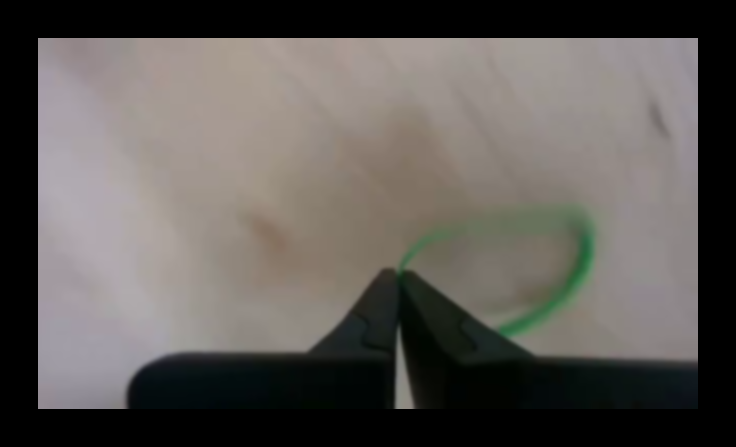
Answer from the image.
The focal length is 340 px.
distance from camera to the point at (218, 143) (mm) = 110
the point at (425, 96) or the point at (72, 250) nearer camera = point at (425, 96)
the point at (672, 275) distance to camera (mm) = 105
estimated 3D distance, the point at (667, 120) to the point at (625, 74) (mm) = 18
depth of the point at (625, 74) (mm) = 94
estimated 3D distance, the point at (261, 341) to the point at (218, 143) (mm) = 74
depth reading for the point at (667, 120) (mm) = 95
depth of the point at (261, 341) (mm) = 127
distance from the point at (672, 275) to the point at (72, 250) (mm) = 211
